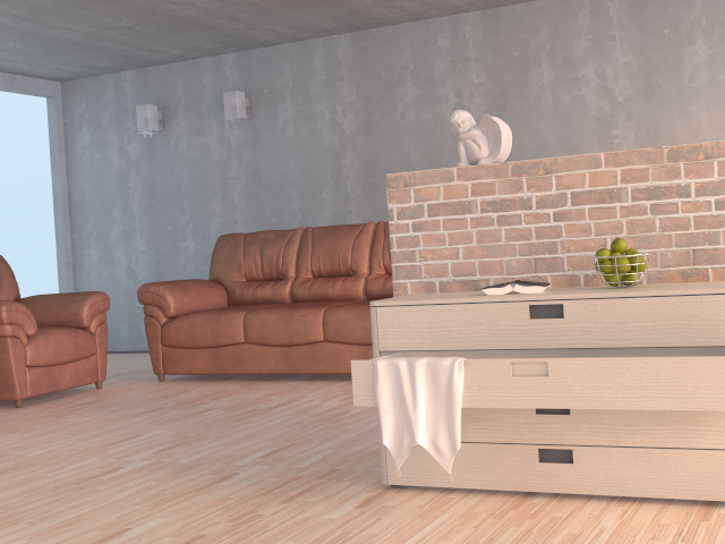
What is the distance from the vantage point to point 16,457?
4257 millimetres

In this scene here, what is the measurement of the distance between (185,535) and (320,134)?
538cm

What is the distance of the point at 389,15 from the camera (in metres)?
7.28

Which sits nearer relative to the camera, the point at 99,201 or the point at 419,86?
the point at 419,86

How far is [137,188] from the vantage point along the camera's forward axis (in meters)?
8.73

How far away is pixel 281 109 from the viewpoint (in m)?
8.07

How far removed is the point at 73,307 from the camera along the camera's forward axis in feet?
20.7

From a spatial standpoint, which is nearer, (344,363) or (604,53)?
(344,363)

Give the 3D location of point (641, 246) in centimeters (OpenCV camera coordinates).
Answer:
(92, -8, 333)

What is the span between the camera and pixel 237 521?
3000 millimetres

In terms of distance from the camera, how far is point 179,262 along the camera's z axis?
8.58 metres

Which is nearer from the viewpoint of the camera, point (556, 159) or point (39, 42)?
point (556, 159)

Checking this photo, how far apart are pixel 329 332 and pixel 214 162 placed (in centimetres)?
289

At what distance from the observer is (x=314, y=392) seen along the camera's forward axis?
5637 millimetres

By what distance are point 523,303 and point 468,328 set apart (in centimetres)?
20

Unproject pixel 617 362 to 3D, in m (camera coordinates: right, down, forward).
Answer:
(0.69, 0.24, 2.72)

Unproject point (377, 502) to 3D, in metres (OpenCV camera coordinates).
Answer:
(0.05, 0.71, 3.12)

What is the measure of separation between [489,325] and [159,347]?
388cm

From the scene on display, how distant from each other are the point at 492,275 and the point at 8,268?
418 centimetres

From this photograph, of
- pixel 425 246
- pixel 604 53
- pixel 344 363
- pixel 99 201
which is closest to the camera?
pixel 425 246

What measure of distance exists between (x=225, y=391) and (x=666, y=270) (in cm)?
326

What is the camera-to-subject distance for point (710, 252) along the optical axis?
3.24m

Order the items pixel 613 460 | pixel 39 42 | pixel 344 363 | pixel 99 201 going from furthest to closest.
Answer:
pixel 99 201 → pixel 39 42 → pixel 344 363 → pixel 613 460
